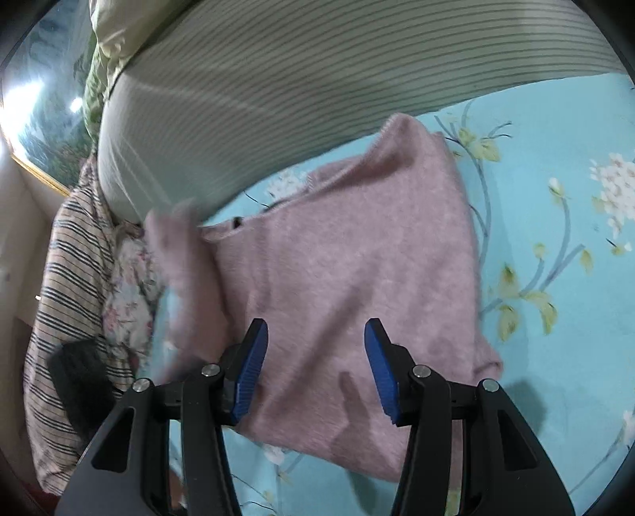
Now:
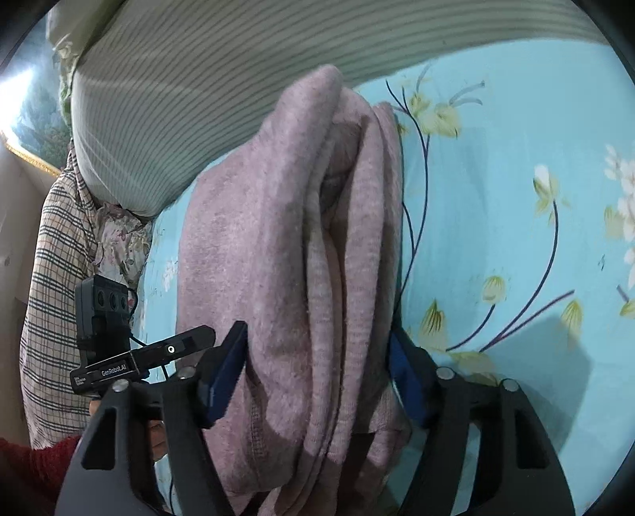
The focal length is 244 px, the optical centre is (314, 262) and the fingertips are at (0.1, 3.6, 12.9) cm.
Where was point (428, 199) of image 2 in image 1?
[490, 202]
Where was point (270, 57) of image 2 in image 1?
[338, 87]
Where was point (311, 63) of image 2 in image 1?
[374, 97]
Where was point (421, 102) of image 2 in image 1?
[469, 135]
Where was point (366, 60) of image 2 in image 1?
[419, 97]
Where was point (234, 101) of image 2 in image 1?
[298, 122]
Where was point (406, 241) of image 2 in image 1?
[478, 229]
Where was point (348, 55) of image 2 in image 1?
[405, 93]
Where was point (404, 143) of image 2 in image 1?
[459, 164]
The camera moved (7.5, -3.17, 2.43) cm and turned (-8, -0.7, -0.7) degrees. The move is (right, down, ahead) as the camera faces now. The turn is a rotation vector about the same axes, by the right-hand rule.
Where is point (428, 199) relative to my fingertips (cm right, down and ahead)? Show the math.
Same point in image 1: (490, 202)
Lens distortion: too large to triangulate
Depth ≈ 11.2 cm
Right of the camera ≈ 5.8 cm
Down from the camera ≈ -3.2 cm
Offset = (right, down, depth) − fingertips = (5.8, -3.2, 11.2) − (0.1, 3.6, 12.9) = (5.7, -6.8, -1.7) cm
Would the fingertips close on that exact spot? no
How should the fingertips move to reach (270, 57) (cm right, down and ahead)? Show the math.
Same point in image 1: (338, 87)
Lens distortion: too large to triangulate
Depth ≈ 16.4 cm
Right of the camera ≈ -4.1 cm
Down from the camera ≈ -19.0 cm
Offset = (right, down, depth) − fingertips = (-4.1, -19.0, 16.4) − (0.1, 3.6, 12.9) = (-4.2, -22.6, 3.5) cm
Would the fingertips close on that exact spot? no
